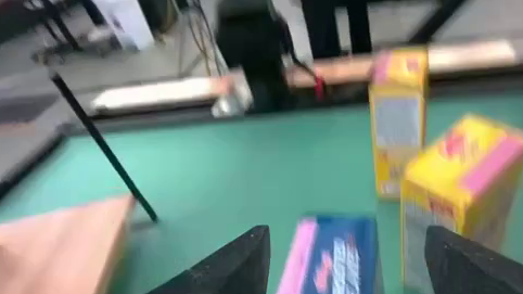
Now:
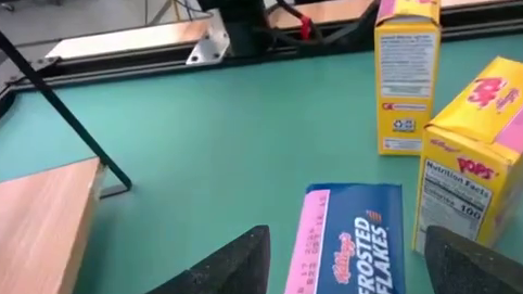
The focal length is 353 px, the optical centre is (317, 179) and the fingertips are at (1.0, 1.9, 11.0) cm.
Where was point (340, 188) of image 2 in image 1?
[327, 220]
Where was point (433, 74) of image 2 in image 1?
[421, 129]
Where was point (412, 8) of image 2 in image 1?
[401, 76]
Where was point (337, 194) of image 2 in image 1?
[324, 225]
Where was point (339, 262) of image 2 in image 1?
[319, 277]
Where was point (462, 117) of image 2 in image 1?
[432, 166]
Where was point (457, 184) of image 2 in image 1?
[429, 221]
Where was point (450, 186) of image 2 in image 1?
[424, 222]
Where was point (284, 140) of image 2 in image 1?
[294, 183]
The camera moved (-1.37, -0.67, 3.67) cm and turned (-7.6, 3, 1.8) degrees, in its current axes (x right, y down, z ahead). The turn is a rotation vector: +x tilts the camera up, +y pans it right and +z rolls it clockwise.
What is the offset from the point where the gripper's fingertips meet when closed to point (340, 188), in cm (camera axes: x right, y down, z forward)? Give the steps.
Match in image 1: (327, 220)
Lens distortion: small
With the camera's turn undone = (327, 220) rotated by (7.6, -3, -1.8) degrees = (309, 173)
Disparity in x = 309 - 340 = -31 px
Pixels from centre = 309 - 317 = -8 px
Depth = (focal length · move right - pixels from centre · move ahead) / disparity = (353 · (-1.37) - (-8) · 3.67) / (-31) = (-483.61 - (-29.36)) / (-31) = -454.25 / (-31) = 14.7 cm
Right of the camera = (x - centre x) · depth / focal length = (340 - 317) · 14.7 / 353 = 1.0 cm
Down from the camera = (y - centre y) · depth / focal length = (188 - 179) · 14.7 / 353 = 0.4 cm
Offset = (right, down, depth) - fingertips = (1.0, 0.4, 14.7) - (1.0, 1.9, 11.0) = (0.0, -1.5, 3.7) cm
Between the fingers? no
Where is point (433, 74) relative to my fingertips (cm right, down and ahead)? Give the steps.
Match in image 1: (421, 129)
Lens distortion: small
With the camera's turn undone = (421, 129) rotated by (7.6, -3, -1.8) degrees = (401, 78)
Disparity in x = 401 - 433 = -32 px
Pixels from centre = 401 - 317 = 84 px
Depth = (focal length · move right - pixels from centre · move ahead) / disparity = (353 · (-1.37) - 84 · 3.67) / (-32) = (-483.61 - 308.28) / (-32) = -791.89 / (-32) = 24.7 cm
Right of the camera = (x - centre x) · depth / focal length = (433 - 317) · 24.7 / 353 = 8.1 cm
Down from the camera = (y - centre y) · depth / focal length = (74 - 179) · 24.7 / 353 = -7.3 cm
Offset = (right, down, depth) - fingertips = (8.1, -7.3, 24.7) - (1.0, 1.9, 11.0) = (7.1, -9.2, 13.7) cm
Between the fingers? no
